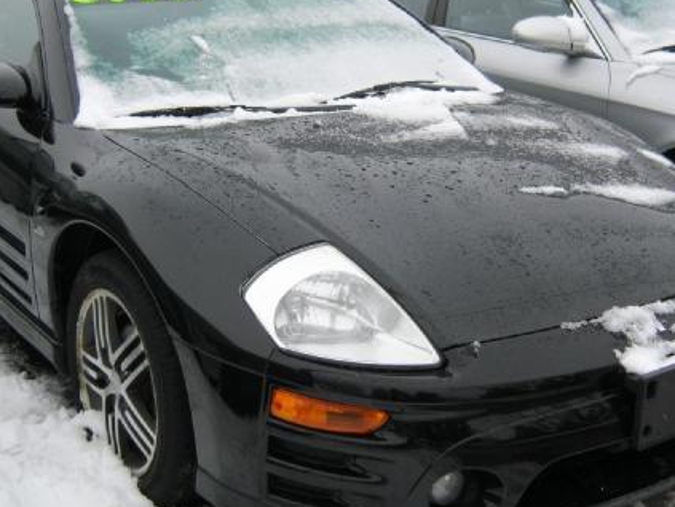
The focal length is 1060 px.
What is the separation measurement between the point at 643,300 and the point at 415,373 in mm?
621

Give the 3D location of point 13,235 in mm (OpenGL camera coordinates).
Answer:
(-968, 55, -3169)

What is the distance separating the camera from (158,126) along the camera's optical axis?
2948 mm

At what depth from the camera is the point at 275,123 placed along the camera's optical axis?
303 centimetres

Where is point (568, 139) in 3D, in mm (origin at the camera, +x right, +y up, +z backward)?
(701, 346, -3216)

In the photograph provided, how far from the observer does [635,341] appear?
2.37 meters

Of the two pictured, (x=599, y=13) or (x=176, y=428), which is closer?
(x=176, y=428)

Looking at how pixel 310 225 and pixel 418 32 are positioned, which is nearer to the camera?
pixel 310 225

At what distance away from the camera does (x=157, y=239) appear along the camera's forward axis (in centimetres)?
250

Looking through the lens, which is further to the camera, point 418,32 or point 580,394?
point 418,32

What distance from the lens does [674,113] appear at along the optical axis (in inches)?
171

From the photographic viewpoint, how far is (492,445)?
88.0 inches

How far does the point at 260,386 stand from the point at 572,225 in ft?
2.97

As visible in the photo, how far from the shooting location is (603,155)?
10.3ft

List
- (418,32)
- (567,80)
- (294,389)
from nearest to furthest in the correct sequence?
(294,389)
(418,32)
(567,80)

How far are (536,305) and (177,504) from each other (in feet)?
3.33

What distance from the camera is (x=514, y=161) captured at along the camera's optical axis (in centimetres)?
292

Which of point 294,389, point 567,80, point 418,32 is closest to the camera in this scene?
point 294,389

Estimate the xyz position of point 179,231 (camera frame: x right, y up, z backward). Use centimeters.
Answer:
(-37, 5, -248)

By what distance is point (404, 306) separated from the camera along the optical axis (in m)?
2.30

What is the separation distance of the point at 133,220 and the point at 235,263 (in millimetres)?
362

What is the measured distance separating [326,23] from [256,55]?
14.6 inches

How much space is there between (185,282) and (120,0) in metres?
1.30
